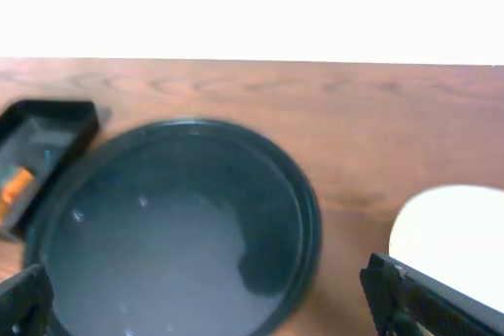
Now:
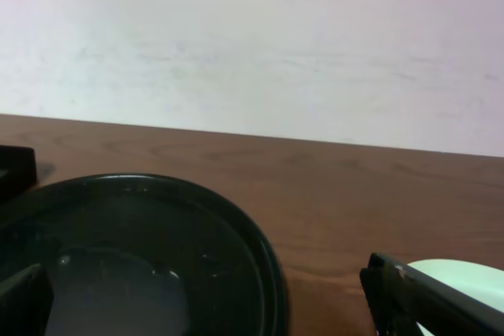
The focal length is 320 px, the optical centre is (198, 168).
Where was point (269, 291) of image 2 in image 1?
[307, 220]
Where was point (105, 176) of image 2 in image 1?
[159, 124]
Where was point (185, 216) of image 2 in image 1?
[233, 157]
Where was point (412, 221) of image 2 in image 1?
[440, 149]
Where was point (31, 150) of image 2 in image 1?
[91, 103]
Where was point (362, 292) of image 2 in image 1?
[383, 218]
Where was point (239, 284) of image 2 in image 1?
[282, 215]
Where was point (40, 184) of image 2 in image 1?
[104, 130]
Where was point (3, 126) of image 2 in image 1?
[53, 70]
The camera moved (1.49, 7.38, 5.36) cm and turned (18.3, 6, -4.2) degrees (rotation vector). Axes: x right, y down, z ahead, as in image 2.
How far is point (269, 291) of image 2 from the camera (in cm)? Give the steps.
Match in image 1: (307, 220)
Lens distortion: small
With the camera's turn undone = (307, 220) rotated by (-18.3, -6, 4.2) degrees = (272, 339)
Parallax in y = 339 - 291 = 48 px
Pixels from centre = 339 - 168 = 171 px
Depth = (focal length * move down - pixels from centre * move ahead) / parallax = (320 * 7.38 - 171 * 5.36) / 48 = (2361.6 - 916.56) / 48 = 1445.04 / 48 = 30.1 cm
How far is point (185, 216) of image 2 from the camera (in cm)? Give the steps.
Match in image 1: (233, 157)
Lens distortion: small
With the camera's turn undone = (233, 157) rotated by (-18.3, -6, 4.2) degrees = (197, 263)
Parallax in y = 263 - 216 = 47 px
Pixels from centre = 263 - 168 = 95 px
Depth = (focal length * move down - pixels from centre * move ahead) / parallax = (320 * 7.38 - 95 * 5.36) / 47 = (2361.6 - 509.2) / 47 = 1852.4 / 47 = 39.4 cm
